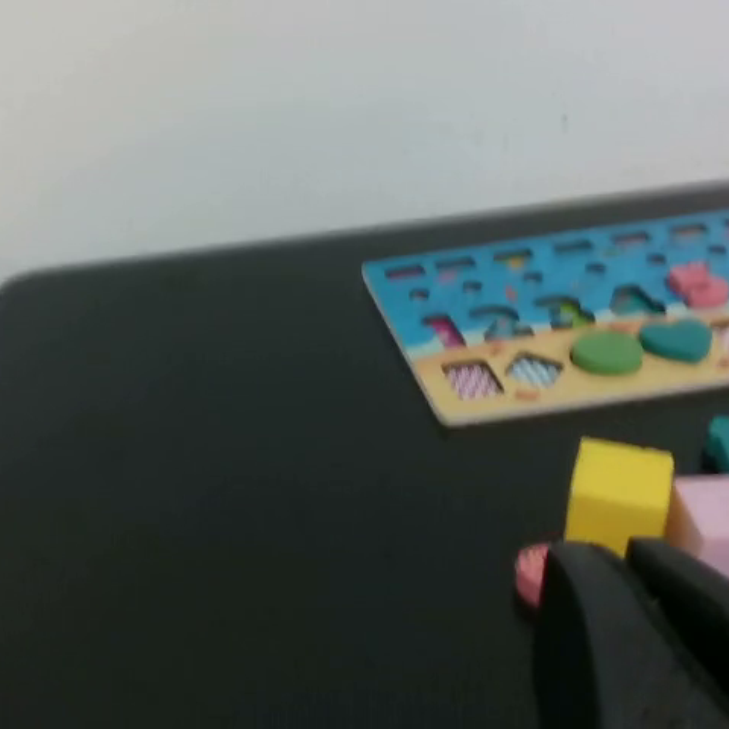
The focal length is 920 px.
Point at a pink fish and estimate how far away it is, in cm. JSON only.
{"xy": [530, 571], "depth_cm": 37.7}
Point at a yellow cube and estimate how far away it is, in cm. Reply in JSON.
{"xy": [620, 489], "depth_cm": 37.5}
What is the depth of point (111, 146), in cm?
64.6
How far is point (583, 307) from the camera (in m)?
0.569
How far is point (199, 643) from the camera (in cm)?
37.1
